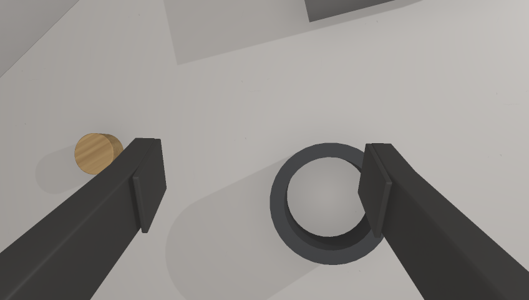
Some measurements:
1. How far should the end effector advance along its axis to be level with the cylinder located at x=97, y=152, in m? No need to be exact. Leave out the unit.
0.20
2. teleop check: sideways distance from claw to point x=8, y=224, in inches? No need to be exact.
left: 11
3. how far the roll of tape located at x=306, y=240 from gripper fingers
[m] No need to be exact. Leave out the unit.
0.20
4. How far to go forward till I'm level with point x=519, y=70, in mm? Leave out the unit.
213
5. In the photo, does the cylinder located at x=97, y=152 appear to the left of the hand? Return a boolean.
true
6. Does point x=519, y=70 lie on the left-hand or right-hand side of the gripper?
right
